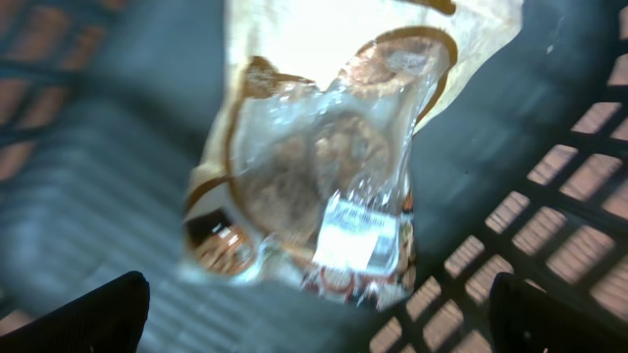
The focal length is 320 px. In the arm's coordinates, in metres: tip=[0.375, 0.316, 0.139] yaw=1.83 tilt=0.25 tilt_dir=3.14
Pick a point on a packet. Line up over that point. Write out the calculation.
Packet: pixel (308, 180)
Where the gripper would land: (302, 201)
Offset right in the image ≈ 0.003 m
Offset up in the image ≈ 0.012 m
Image right, in the arm's axes = (cos(yaw), sin(yaw)) = (cos(1.83), sin(1.83)) = (-0.256, 0.967)
Image up, in the arm's axes = (-sin(yaw), cos(yaw)) = (-0.967, -0.256)
Move = offset right · image right + offset up · image up = 0.003 · (-0.256, 0.967) + 0.012 · (-0.967, -0.256) = (-0.012, 0.000) m
Goal = tip + move = (0.375, 0.316) + (-0.012, 0.000) = (0.363, 0.316) m
Distance to move = √((-0.012)² + 0.000²) = 0.012 m
Lined up already (within 0.02 m)? 0.012 < 0.02, so yes
